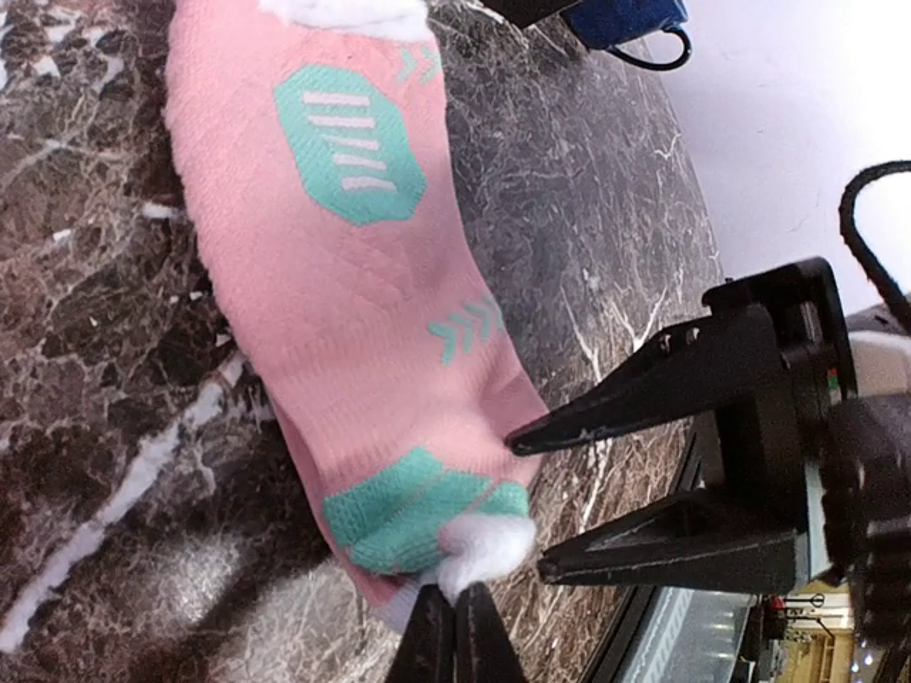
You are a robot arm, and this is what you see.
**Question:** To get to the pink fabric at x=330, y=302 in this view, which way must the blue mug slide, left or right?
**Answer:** Left

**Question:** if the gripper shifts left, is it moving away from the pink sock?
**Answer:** Nope

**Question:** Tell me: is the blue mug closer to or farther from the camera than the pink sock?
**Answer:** Farther

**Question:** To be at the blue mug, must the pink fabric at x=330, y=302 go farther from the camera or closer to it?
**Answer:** Farther

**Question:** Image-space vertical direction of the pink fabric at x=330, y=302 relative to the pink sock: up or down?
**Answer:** Down

